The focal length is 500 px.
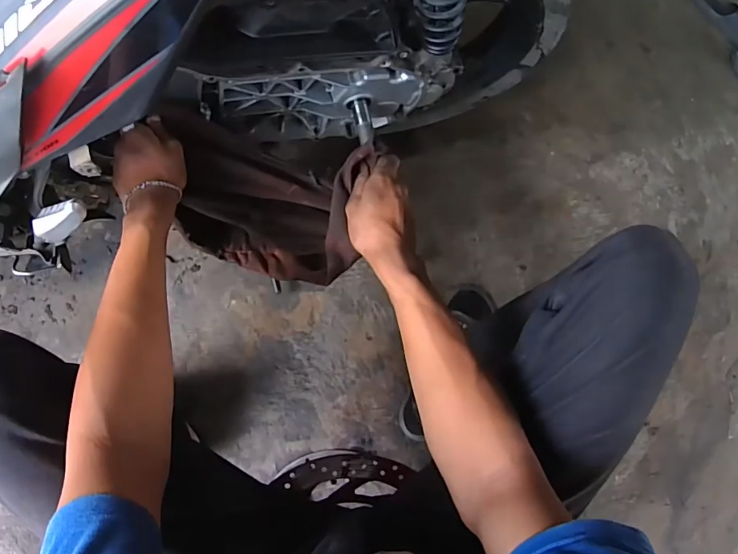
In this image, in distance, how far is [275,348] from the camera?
76.8 centimetres

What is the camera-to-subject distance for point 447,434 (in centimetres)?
40.4

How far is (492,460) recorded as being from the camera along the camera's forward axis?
36.5 cm

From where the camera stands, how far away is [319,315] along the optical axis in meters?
0.793

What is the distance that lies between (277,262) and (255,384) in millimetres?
259

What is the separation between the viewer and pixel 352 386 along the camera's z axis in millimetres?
780

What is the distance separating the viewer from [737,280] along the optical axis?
36.56 inches

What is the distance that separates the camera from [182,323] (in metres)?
0.751

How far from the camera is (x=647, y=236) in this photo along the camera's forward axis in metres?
0.392

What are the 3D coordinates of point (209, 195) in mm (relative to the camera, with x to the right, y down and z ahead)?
(-183, -93, 543)

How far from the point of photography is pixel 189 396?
0.735 meters

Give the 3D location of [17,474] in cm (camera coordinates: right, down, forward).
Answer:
(-23.6, 14.8, 26.2)

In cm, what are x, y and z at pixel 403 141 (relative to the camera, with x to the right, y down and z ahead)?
(6.4, -23.7, 85.2)

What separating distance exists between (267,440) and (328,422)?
10.1 cm
